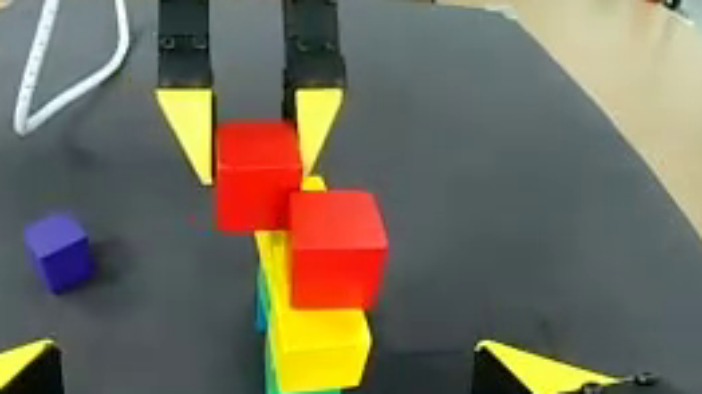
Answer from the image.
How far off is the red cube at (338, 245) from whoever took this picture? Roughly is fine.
roughly 18 cm

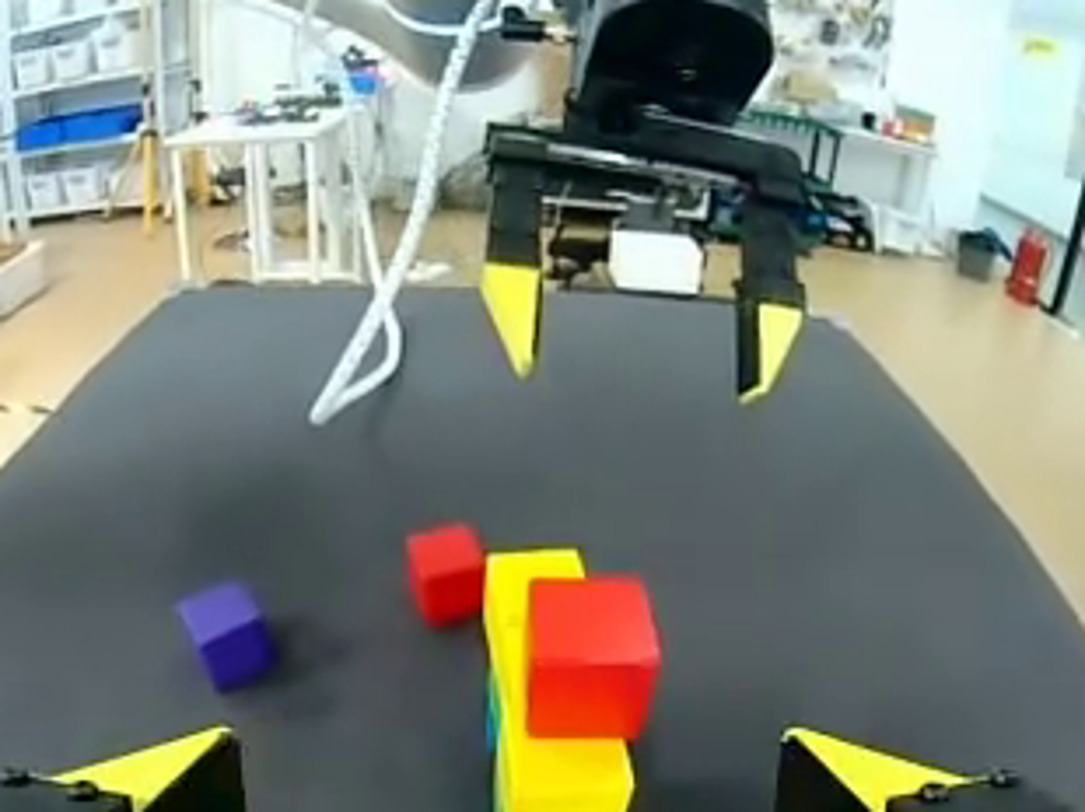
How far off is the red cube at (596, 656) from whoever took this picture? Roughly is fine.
roughly 17 cm

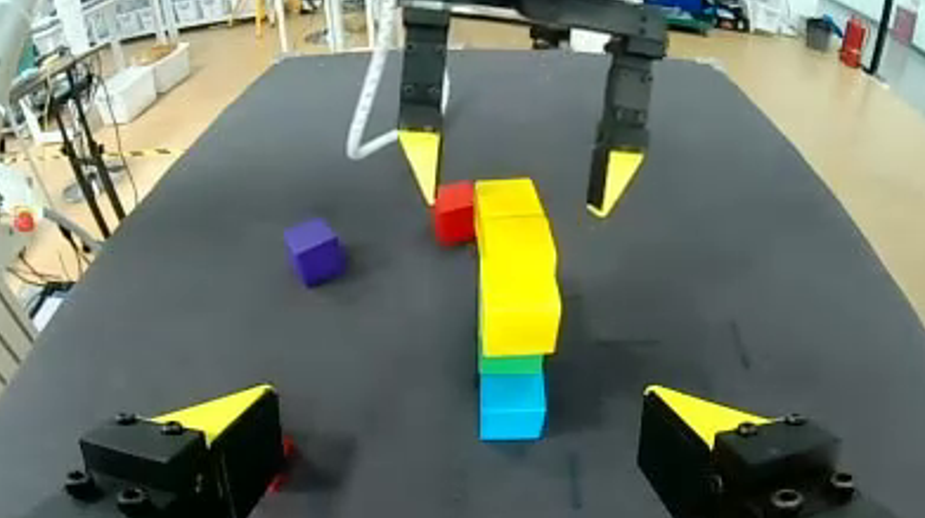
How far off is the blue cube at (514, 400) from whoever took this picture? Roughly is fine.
roughly 22 cm

